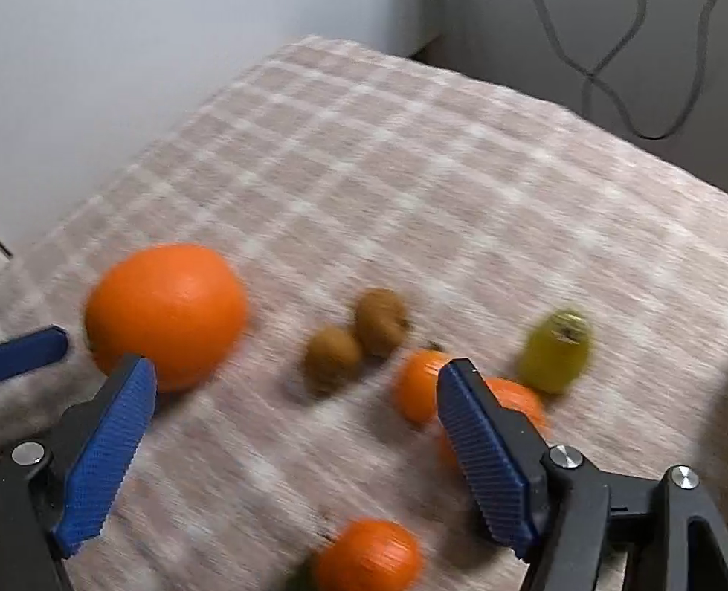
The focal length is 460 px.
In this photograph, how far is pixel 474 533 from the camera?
0.520 feet

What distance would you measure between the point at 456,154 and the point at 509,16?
0.372 meters

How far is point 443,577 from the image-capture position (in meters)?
0.150

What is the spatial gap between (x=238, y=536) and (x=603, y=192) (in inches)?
10.12

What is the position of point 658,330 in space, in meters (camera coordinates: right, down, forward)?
(0.146, 0.021, 0.192)

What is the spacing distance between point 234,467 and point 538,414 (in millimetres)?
124

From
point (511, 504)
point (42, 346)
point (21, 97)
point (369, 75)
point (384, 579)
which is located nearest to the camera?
point (511, 504)

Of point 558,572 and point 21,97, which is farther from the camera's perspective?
point 21,97

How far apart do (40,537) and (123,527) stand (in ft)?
0.482

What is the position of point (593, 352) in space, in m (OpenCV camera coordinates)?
(0.107, 0.029, 0.192)

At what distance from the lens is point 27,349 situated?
17.0 centimetres

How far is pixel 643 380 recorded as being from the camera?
18.1 centimetres

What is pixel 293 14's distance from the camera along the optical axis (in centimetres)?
38.9

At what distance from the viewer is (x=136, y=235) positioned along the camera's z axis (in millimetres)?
265

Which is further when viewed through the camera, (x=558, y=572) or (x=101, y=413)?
(x=101, y=413)

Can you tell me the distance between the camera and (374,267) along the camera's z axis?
23.3 cm

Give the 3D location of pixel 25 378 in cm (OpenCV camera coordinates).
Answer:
(-19.5, 5.6, 21.3)

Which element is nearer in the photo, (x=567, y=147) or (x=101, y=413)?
(x=101, y=413)

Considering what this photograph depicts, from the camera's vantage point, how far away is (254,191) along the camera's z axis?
0.898 feet

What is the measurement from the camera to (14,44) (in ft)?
0.688

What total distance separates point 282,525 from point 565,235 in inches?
7.67

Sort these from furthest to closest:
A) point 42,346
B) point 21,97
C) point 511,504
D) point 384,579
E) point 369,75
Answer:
point 369,75 > point 21,97 > point 42,346 > point 384,579 > point 511,504
